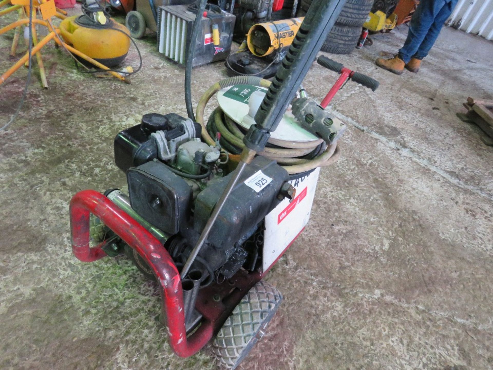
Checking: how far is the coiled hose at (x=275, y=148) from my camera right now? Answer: 4.7 ft
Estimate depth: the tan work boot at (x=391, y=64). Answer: 11.3 ft
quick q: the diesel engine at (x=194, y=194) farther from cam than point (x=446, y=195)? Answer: no
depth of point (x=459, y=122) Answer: 9.6 ft
